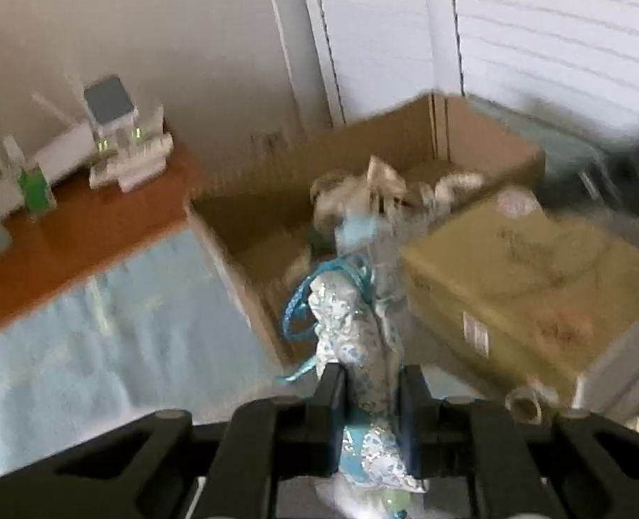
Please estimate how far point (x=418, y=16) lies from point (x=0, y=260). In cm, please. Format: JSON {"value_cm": 67.0}
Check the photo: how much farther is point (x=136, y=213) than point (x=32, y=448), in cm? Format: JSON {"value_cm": 32.8}
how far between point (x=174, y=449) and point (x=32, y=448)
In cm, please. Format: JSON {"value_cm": 30.4}
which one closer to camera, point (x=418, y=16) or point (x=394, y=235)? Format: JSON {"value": "point (x=394, y=235)"}
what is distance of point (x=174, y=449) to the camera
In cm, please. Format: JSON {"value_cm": 8.7}
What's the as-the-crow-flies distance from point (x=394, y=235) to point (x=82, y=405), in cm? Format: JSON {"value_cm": 24.5}
